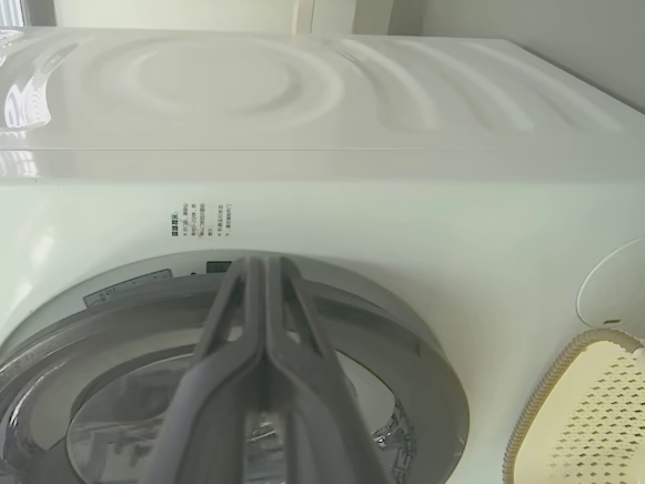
- what depth is the basket at (x=544, y=406) at
Answer in a sentence.
- It's 23.7 inches away.
- Nearer to camera: the point at (x=193, y=278), or the point at (x=624, y=189)? Tell me briefly.
- the point at (x=193, y=278)
- From where the camera sits, does the machine at (x=318, y=208) lie nearer than the point at (x=567, y=151)? Answer yes or no.
- yes
- In this image, which is closer: the point at (x=621, y=38) or the point at (x=107, y=415)? Tell me briefly.
- The point at (x=107, y=415).
- From the camera, how far is the point at (x=211, y=129)? Tell me briefly.
- Roughly 18.5 inches from the viewpoint.
- Along the viewing direction, how far away is the point at (x=424, y=389)? Tell me briefly.
- About 19.8 inches.
